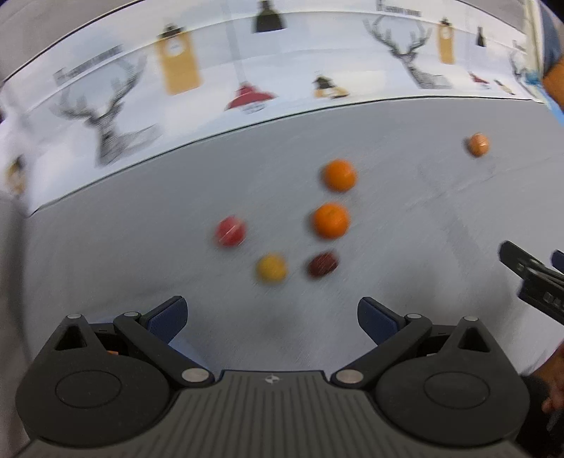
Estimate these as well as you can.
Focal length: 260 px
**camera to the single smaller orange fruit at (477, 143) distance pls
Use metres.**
Estimated at 0.313 m.

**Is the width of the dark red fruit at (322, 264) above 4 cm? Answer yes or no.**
No.

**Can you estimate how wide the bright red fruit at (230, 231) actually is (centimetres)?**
I'd put it at 3.1 cm.

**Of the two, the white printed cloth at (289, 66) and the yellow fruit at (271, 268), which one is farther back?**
The white printed cloth lies farther out.

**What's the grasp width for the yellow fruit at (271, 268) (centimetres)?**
3.0 cm or so.

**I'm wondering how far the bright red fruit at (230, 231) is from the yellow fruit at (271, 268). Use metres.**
Roughly 0.057 m.

